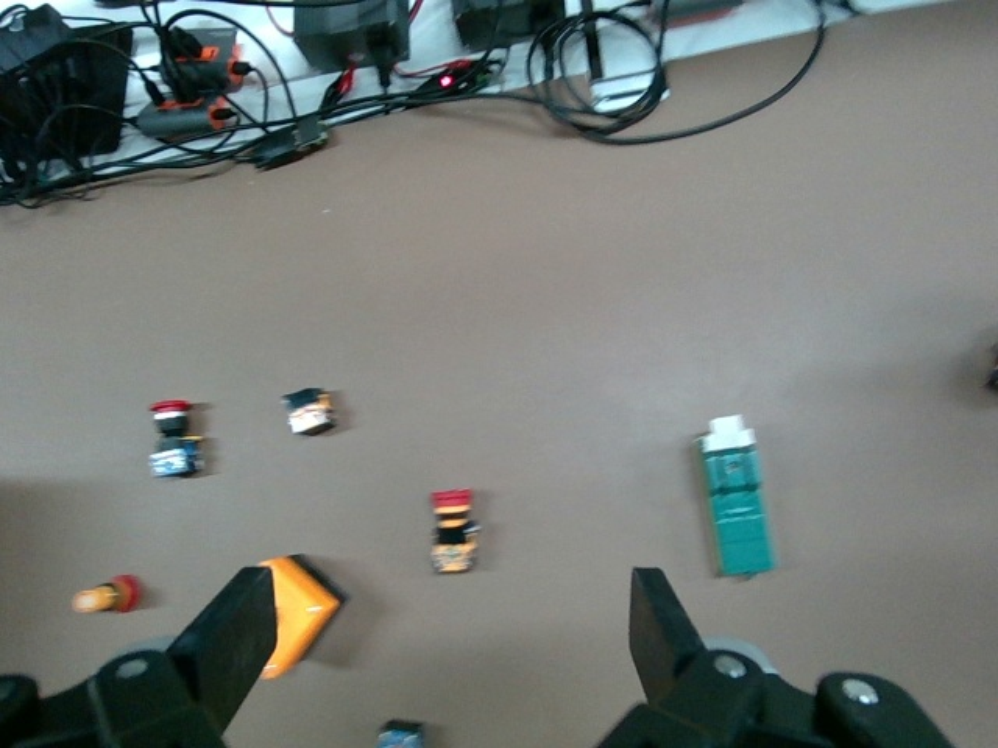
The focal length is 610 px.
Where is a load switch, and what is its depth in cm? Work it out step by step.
Location: (733, 504)
Edges: (722, 416), (747, 575)
Size in pixels = sqrt((747 - 722)^2 + (575 - 416)^2) = 161 px
True size: about 13.7 cm
Depth = focal length * true size / size in pixels = 610 * 13.7 / 161 = 51.9 cm
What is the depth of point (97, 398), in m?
0.679
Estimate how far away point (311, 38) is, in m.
0.656
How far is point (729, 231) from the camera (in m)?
0.595
